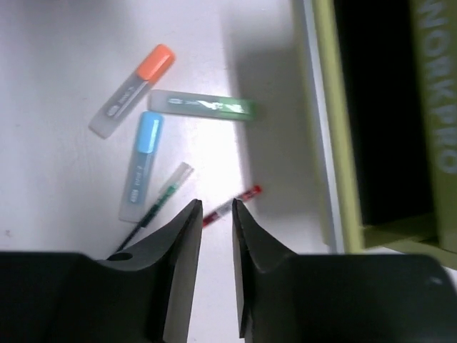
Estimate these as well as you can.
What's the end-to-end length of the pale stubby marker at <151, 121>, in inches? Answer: 4.7 inches
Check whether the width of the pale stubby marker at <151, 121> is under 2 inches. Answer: yes
